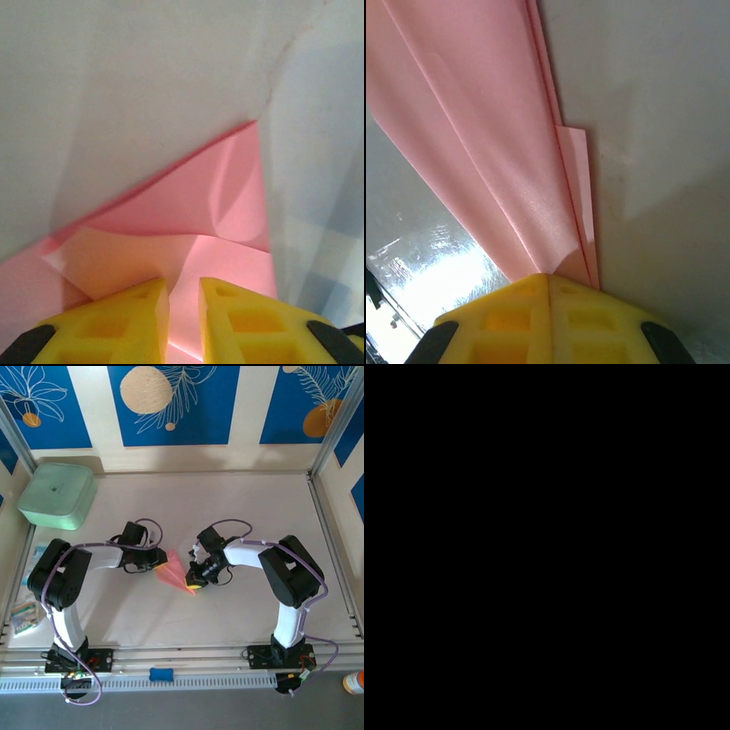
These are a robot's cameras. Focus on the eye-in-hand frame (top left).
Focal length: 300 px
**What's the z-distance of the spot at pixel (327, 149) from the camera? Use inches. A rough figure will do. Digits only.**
6

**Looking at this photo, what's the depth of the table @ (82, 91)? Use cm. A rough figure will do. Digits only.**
6

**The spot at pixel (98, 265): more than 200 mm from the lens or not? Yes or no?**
No

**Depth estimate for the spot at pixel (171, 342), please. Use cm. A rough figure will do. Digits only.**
10

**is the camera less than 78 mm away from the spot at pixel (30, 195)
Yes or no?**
Yes

